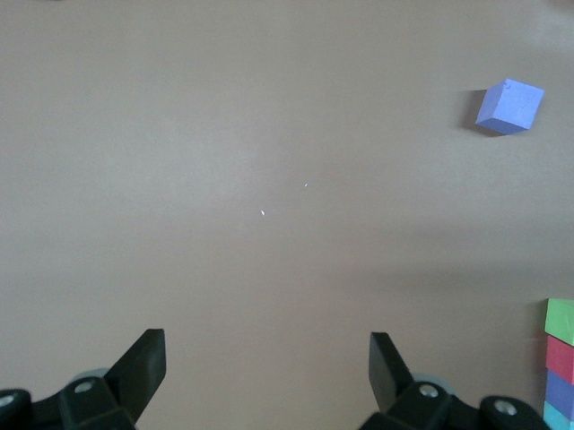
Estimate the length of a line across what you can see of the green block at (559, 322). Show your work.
Physical size ≈ 6.6 cm
Edge pixels: (559, 298), (559, 339)
Apparent size = 339 − 298 = 41 px
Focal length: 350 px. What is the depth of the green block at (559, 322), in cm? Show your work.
Depth = focal length × physical size ÷ apparent size = 350 × 6.6 ÷ 41 = 56.3 cm
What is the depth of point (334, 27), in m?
0.58
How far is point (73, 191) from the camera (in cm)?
62.5
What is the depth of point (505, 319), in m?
0.61
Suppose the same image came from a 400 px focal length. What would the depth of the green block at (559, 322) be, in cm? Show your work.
Depth = focal length × physical size ÷ apparent size = 400 × 6.6 ÷ 41 = 64.4 cm
